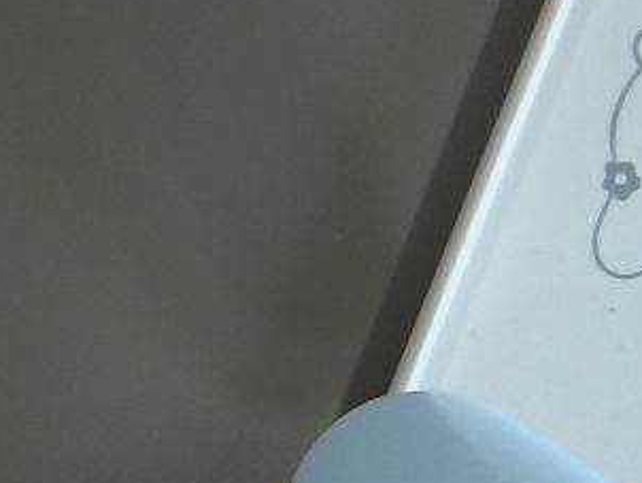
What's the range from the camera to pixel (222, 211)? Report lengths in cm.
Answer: 24.6
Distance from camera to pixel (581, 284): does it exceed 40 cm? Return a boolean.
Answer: False
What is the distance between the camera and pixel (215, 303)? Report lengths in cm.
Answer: 25.1
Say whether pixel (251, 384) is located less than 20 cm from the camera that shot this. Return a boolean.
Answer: False
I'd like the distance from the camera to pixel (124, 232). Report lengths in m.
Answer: 0.242
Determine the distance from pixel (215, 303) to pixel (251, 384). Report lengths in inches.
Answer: 0.9
